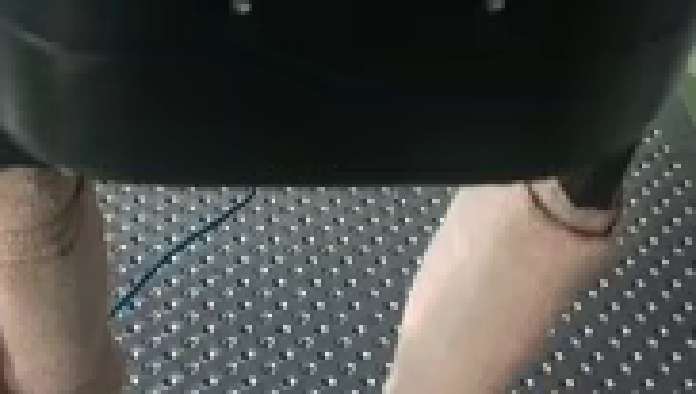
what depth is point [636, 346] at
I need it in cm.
60.1 centimeters.

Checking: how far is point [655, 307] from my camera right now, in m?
0.628 meters.

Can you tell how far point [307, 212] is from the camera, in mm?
687 millimeters.

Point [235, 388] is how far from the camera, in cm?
55.0 centimeters.

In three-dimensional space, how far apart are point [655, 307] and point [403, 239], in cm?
13.8 centimeters.

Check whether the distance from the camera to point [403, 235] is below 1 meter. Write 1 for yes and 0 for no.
1

